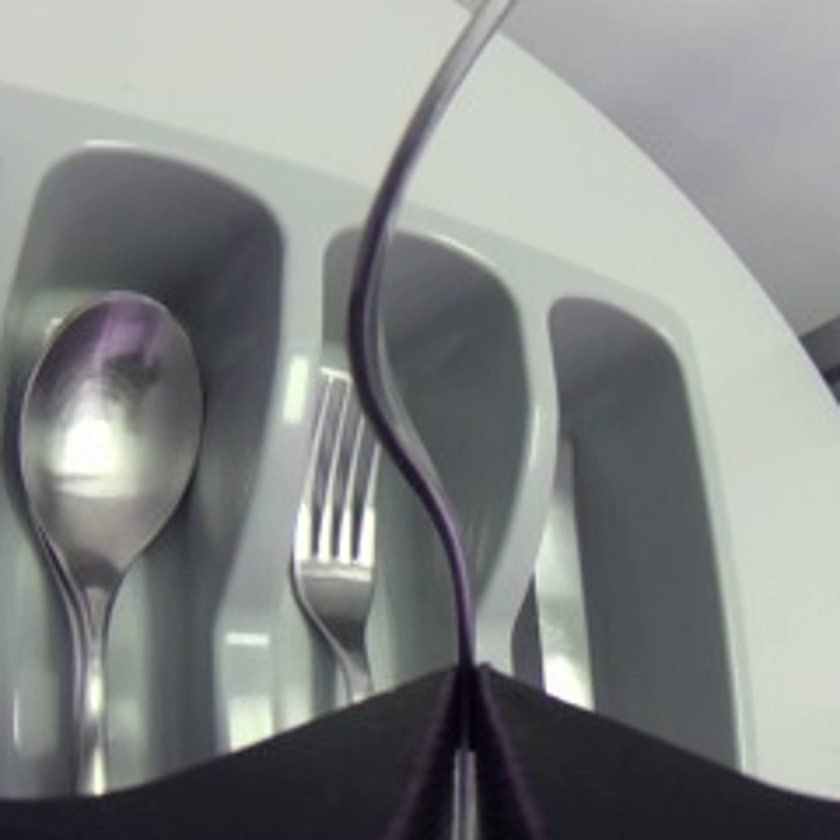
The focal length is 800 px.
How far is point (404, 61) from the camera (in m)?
0.304
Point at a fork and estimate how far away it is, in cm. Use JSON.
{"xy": [334, 554], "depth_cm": 19.6}
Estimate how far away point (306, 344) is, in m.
0.160
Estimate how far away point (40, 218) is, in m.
0.136
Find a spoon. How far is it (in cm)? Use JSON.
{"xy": [113, 393], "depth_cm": 15.8}
